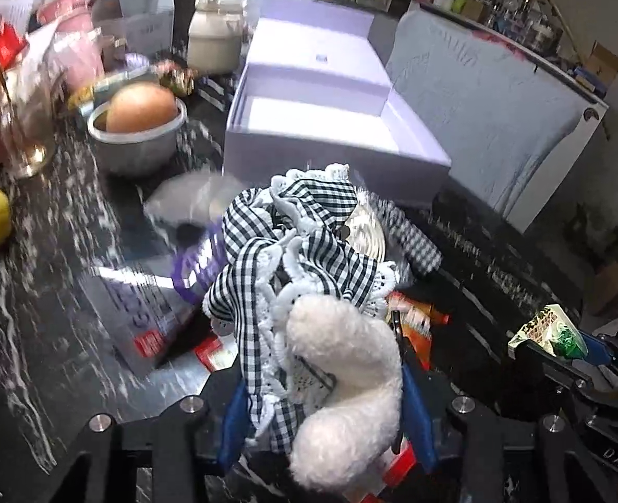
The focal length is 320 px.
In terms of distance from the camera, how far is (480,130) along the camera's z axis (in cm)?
55.0

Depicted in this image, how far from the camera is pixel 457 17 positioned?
46.61 inches

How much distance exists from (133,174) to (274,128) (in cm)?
18.1

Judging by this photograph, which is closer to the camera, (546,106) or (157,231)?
(157,231)

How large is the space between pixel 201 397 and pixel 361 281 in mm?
67

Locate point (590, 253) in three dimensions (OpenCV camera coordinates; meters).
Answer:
(2.092, -0.001, 1.707)

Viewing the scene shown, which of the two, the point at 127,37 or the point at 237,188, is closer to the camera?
the point at 237,188

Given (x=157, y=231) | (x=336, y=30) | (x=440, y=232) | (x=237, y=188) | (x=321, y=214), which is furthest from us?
(x=336, y=30)

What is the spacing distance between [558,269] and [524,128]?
33.5 cm

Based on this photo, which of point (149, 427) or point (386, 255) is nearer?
point (149, 427)

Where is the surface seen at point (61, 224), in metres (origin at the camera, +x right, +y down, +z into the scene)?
(-0.215, -0.025, 0.215)

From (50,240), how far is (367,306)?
25.5 centimetres

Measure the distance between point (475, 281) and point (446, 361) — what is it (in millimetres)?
99

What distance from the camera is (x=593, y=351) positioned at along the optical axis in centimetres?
14.2

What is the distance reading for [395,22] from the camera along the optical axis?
1725 millimetres

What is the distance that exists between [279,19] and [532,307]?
63.1cm

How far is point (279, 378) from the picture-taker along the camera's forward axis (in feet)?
0.273

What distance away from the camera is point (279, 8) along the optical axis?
0.486 metres

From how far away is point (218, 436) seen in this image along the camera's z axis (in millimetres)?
67

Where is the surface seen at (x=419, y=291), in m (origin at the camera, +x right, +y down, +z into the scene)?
(0.089, 0.032, 0.247)

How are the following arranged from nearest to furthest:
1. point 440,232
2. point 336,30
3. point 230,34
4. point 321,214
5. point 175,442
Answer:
point 175,442, point 321,214, point 440,232, point 230,34, point 336,30

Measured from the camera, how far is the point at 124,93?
22.7cm

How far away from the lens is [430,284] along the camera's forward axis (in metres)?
0.255
